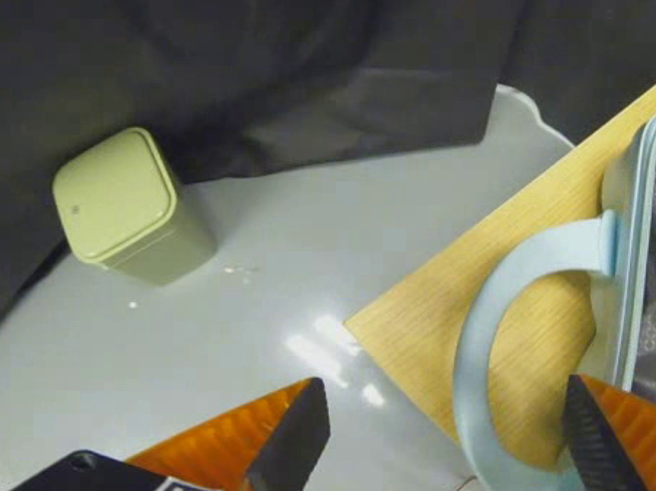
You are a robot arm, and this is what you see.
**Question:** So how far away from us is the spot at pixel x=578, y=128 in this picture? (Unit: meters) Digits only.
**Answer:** 0.879

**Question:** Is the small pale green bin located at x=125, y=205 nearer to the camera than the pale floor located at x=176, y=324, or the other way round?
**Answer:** small pale green bin

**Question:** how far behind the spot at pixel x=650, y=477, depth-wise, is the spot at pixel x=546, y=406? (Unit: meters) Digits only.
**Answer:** 0.111

